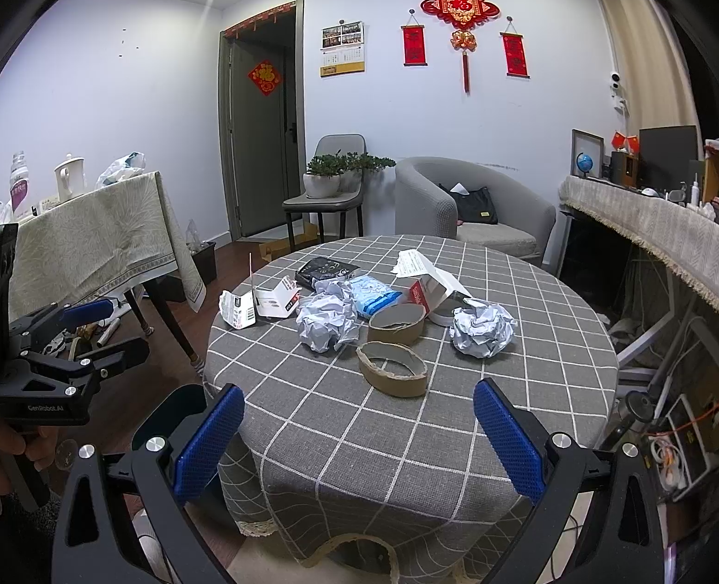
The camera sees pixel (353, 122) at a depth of 1.629 metres.
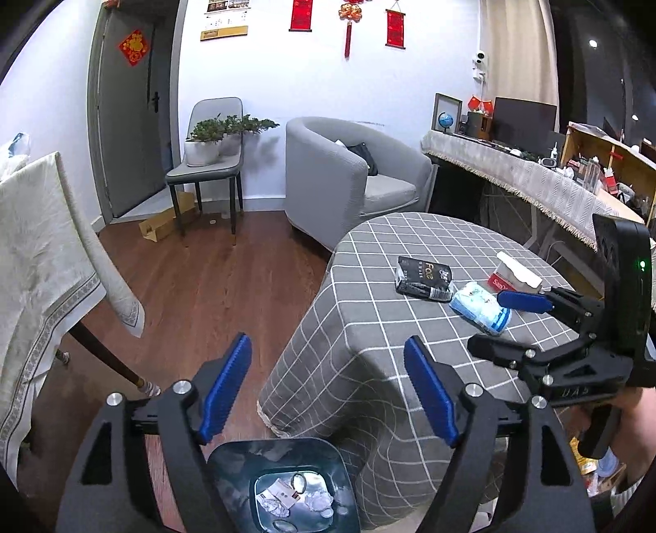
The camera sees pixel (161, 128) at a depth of 1.864 metres.
